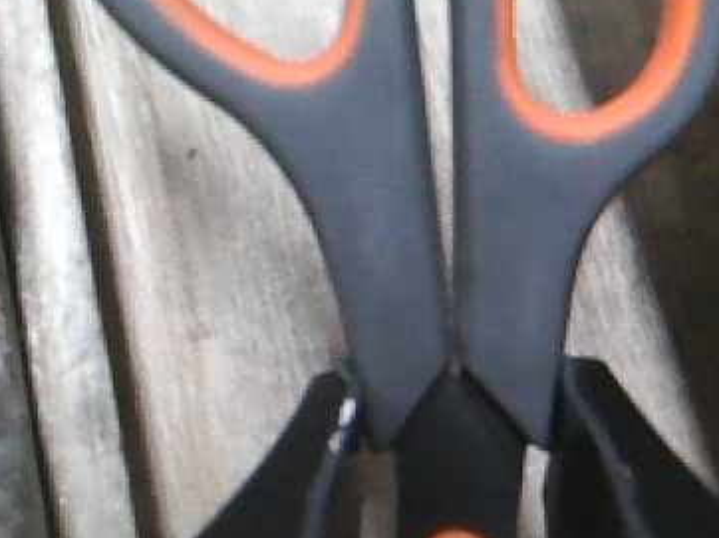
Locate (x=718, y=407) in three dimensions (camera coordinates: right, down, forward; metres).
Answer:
(0.070, 0.027, 0.190)

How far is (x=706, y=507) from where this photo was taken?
0.274ft

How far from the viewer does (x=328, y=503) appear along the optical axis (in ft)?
0.293

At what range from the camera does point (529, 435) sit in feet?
0.338

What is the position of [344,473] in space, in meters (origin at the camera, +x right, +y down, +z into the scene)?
(-0.001, 0.020, 0.097)

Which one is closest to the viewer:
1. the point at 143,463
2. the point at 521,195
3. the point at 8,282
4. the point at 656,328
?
the point at 521,195

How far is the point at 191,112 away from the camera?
176 mm

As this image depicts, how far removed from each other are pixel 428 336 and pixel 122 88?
0.318ft

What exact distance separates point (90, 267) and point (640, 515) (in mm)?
82

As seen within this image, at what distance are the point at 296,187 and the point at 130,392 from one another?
0.079 meters

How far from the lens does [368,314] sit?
100 millimetres

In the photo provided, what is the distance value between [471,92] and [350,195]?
1.6 centimetres

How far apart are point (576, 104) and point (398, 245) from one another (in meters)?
0.113

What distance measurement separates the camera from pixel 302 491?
0.292 ft

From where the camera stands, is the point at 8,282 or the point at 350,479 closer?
the point at 350,479

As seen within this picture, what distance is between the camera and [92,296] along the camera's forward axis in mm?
133

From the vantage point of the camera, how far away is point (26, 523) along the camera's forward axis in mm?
110

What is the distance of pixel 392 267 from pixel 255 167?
0.083 metres

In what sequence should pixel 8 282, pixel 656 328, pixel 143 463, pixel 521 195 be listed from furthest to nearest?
pixel 656 328
pixel 143 463
pixel 8 282
pixel 521 195

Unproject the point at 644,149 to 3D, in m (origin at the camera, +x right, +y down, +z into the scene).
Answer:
(0.028, -0.012, 0.092)

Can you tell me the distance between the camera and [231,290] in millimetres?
173

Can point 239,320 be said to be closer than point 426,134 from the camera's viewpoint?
No
